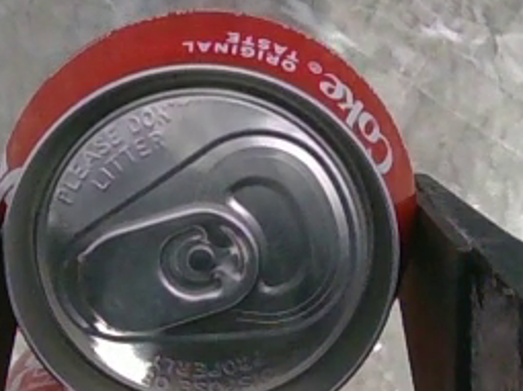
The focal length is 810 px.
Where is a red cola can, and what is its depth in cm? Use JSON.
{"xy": [208, 185], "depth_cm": 11.0}
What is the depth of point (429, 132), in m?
0.221
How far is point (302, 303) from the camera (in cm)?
11.3
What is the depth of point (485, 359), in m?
0.093
